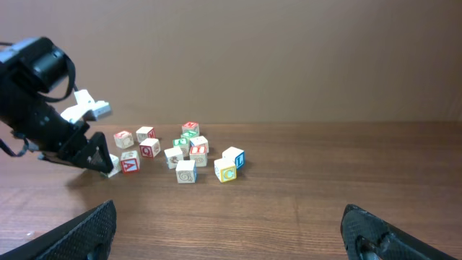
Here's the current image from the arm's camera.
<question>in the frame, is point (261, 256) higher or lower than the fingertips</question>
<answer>Point (261, 256) is lower in the frame.</answer>
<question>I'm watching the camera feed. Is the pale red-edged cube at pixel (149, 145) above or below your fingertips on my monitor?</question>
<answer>The pale red-edged cube at pixel (149, 145) appears above the fingertips in the image.</answer>
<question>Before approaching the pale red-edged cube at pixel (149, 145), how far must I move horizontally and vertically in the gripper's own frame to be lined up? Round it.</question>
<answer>Shift 7 inches left and 6 inches down.</answer>
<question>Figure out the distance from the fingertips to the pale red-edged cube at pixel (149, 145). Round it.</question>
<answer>That's about 17 inches.</answer>
